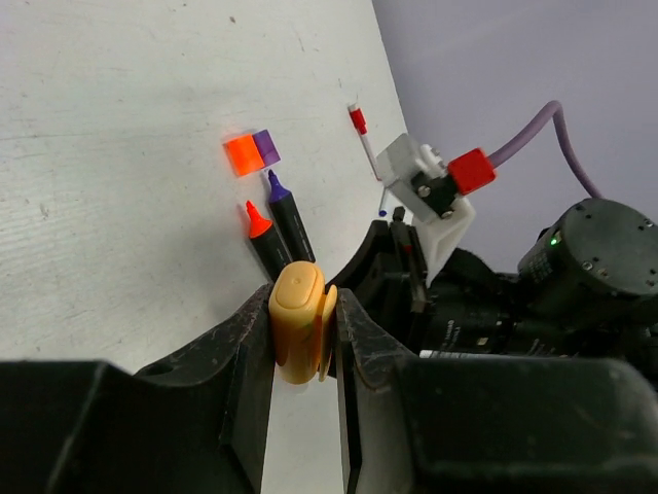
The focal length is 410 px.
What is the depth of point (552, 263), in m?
0.218
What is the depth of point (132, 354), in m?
0.246
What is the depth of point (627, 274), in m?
0.194
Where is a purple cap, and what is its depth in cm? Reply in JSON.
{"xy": [263, 141], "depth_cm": 35.9}
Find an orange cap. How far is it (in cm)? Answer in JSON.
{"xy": [243, 153], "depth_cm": 33.8}
